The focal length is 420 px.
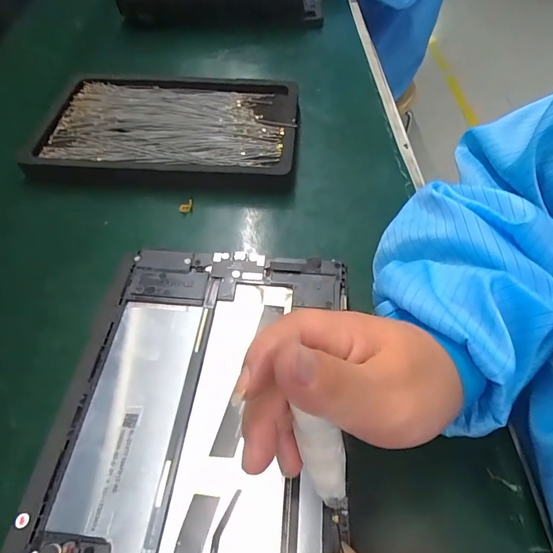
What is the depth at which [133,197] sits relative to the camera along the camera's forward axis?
1.199 feet

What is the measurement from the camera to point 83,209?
0.358 meters

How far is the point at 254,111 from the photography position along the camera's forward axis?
42.4 centimetres

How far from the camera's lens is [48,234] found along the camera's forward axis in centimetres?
34.7

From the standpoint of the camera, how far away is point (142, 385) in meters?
0.242

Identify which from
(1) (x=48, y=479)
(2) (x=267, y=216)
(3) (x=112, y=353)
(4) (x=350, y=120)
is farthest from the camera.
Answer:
(4) (x=350, y=120)

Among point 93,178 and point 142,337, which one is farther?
point 93,178

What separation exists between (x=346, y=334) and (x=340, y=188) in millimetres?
232

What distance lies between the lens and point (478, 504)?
0.229 metres

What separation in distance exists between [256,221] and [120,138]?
164mm

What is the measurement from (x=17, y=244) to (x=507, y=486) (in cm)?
38.3

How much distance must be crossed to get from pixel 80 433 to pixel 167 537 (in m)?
0.073

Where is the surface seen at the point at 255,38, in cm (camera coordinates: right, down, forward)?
(-2.7, -30.2, 52.6)

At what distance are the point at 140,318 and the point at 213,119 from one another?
0.230 meters

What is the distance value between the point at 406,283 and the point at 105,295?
20.4 cm

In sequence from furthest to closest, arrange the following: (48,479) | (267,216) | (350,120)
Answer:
(350,120) > (267,216) > (48,479)

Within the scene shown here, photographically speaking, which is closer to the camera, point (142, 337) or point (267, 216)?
point (142, 337)

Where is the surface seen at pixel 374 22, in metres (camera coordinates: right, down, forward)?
(0.168, -0.435, 0.710)

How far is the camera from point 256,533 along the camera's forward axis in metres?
0.199

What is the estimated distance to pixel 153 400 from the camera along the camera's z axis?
236mm

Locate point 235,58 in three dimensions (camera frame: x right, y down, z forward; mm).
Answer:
(-52, -277, 527)

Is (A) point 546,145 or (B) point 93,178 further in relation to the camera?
(B) point 93,178

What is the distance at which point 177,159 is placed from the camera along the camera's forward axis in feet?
1.225
